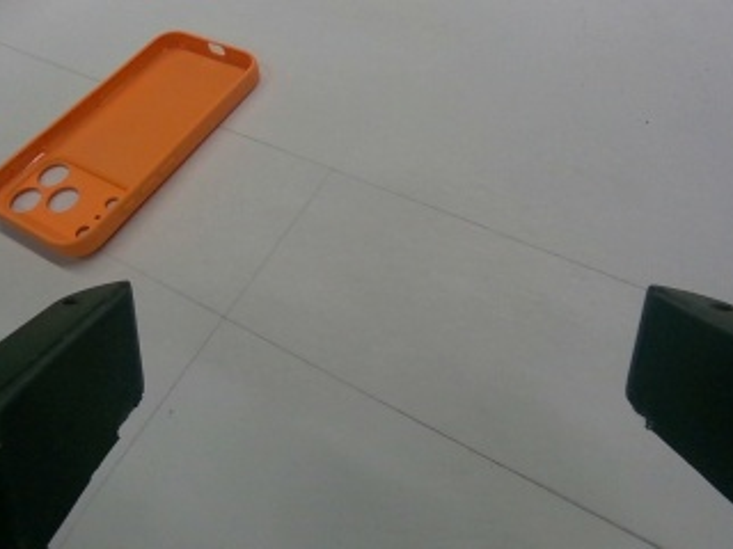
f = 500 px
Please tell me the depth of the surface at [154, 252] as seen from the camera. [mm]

227 mm

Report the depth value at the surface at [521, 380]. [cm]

19.3 cm

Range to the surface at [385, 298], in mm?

211 mm

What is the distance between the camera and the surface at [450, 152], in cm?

25.1 cm

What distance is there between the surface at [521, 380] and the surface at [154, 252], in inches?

6.7 in

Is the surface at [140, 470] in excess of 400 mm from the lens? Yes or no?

no

